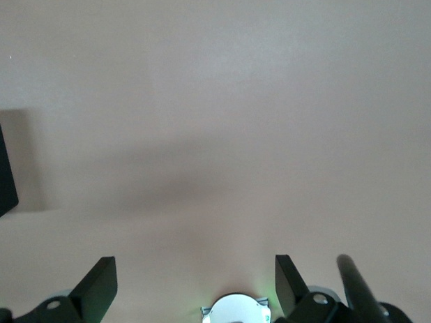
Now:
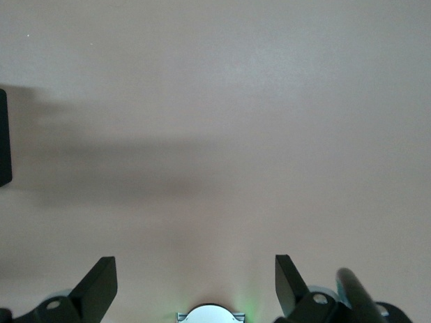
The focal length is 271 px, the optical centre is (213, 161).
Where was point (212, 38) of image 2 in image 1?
[192, 31]
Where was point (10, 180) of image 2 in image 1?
[17, 203]
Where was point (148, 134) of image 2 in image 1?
[144, 137]
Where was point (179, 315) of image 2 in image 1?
[204, 309]
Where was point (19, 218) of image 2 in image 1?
[32, 239]
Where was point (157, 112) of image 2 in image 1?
[150, 113]
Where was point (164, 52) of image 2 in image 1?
[147, 52]
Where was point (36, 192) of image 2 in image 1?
[44, 211]
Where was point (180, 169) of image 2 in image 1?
[182, 166]
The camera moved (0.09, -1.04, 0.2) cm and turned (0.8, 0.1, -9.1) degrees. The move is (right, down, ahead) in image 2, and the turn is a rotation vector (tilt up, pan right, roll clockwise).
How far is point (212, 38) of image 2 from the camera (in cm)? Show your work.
Match in image 1: (192, 31)
Lens distortion: small
With the camera's turn undone = (192, 31) rotated by (-0.8, -0.1, 9.1) degrees = (212, 34)
Shift in y = 34 − 38 = -4 px, too small to triangulate
Estimated depth ≈ 56.8 cm
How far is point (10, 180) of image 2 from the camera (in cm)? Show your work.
Match in image 1: (17, 203)
Lens distortion: small
With the camera's turn undone = (17, 203) rotated by (-0.8, -0.1, 9.1) degrees = (12, 175)
Shift in y = 175 − 180 = -5 px, too small to triangulate
Estimated depth ≈ 64.5 cm
